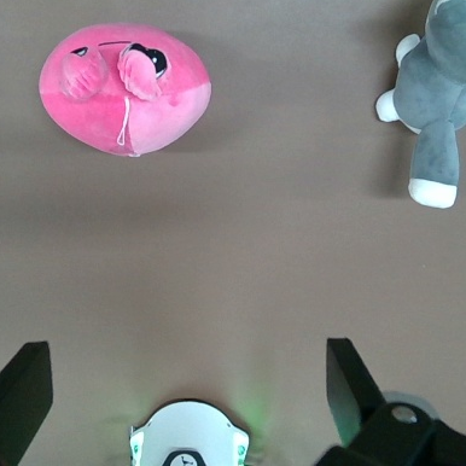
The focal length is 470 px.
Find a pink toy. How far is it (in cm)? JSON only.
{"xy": [124, 86], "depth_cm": 44.0}
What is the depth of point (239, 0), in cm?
57.8
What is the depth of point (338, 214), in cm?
65.0
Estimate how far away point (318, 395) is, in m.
0.73
